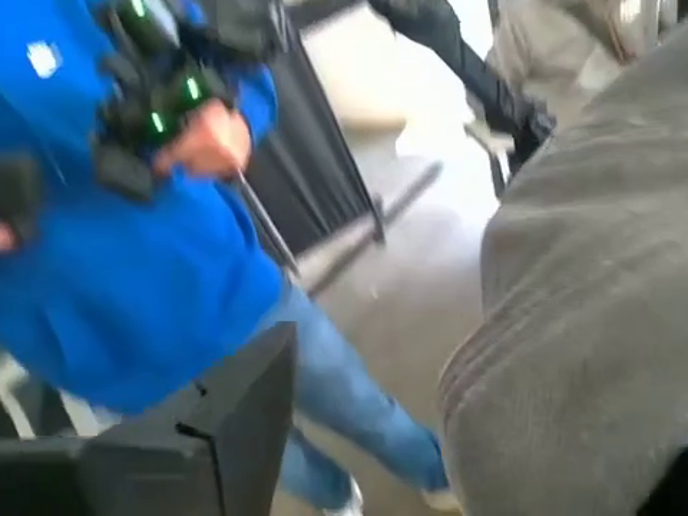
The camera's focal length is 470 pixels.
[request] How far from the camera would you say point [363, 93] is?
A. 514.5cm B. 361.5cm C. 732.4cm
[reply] B
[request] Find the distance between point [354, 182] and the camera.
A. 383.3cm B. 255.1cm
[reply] B
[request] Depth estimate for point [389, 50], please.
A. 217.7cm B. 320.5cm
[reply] B
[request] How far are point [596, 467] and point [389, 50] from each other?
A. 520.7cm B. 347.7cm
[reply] B
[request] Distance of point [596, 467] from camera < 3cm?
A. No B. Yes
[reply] A
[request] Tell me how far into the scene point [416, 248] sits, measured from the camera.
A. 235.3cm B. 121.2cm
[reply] A
